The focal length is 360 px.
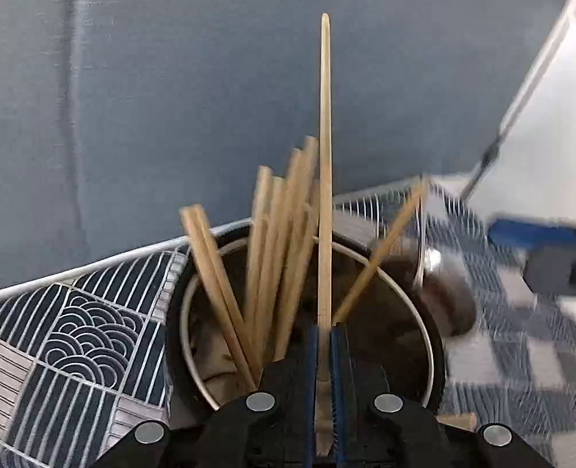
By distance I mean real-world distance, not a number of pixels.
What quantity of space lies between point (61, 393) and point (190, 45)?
0.238 meters

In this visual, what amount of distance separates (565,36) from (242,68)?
75.7 cm

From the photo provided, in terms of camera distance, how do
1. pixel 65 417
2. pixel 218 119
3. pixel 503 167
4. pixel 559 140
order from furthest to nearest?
1. pixel 503 167
2. pixel 559 140
3. pixel 218 119
4. pixel 65 417

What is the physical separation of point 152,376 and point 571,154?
32.71 inches

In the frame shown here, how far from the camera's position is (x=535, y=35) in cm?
44.7

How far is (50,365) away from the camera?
7.61 inches

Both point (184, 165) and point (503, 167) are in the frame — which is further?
point (503, 167)

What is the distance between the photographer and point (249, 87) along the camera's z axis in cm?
24.9

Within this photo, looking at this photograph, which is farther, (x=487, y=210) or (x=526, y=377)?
(x=487, y=210)

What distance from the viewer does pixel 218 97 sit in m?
0.239

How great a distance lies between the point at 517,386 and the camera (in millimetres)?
303

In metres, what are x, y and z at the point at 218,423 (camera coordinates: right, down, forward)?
(-0.015, 0.038, 0.064)

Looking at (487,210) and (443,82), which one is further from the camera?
(487,210)

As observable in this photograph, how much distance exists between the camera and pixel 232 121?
266 mm

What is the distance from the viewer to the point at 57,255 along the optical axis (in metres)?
0.242

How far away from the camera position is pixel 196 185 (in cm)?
29.3

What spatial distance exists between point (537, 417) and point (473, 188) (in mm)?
628

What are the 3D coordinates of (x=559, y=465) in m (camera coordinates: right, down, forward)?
(0.281, 0.245, 0.230)

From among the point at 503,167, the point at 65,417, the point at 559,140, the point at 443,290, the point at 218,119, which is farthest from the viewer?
the point at 503,167

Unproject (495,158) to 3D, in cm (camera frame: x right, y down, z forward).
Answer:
(48.0, -18.4, 72.0)

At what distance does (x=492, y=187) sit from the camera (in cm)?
74.4

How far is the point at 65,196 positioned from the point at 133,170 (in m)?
0.055

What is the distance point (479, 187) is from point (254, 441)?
865 mm
